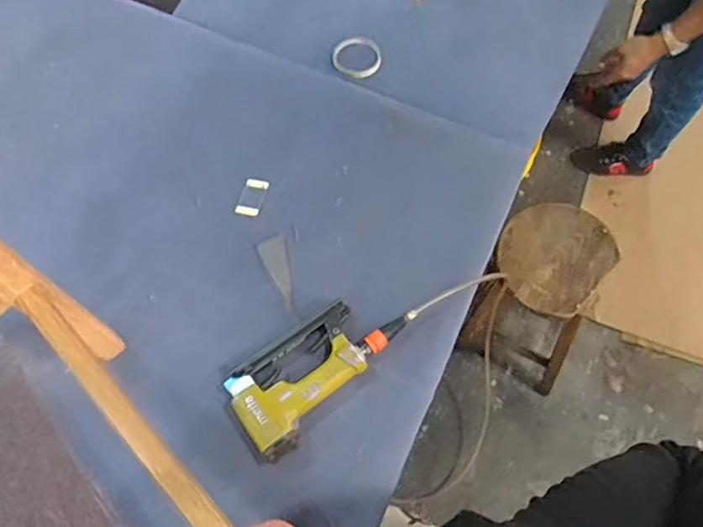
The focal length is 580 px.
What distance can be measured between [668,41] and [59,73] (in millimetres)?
1167

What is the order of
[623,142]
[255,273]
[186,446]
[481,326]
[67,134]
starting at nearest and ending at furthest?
1. [186,446]
2. [255,273]
3. [67,134]
4. [481,326]
5. [623,142]

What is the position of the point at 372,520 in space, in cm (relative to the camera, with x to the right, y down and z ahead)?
(2.7, 32.2, 73.1)

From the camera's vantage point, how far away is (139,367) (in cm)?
80.5

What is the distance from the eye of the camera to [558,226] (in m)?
1.277

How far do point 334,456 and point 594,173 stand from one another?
1.580m

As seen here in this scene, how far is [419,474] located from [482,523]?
0.857 meters

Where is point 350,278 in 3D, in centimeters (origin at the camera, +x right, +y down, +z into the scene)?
(-0.1, 2.2, 87.0)

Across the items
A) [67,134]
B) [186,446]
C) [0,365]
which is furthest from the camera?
[67,134]

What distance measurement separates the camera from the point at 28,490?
0.513ft

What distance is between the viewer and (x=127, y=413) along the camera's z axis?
0.541m

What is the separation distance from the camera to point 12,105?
3.310 ft

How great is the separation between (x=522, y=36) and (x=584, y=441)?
1.077 m

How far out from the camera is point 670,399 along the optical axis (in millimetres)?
1591

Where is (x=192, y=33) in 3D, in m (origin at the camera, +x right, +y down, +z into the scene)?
(-0.278, -0.406, 1.050)

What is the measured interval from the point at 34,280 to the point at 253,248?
0.322 m

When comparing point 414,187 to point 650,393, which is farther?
point 650,393

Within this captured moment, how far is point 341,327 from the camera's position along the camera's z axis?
2.643 ft

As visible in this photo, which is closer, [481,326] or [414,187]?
[414,187]

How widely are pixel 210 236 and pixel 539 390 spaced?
1.092 metres

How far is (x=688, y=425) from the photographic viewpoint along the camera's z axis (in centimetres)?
157.3

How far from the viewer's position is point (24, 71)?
102.9cm

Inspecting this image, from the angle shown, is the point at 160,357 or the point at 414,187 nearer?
the point at 160,357
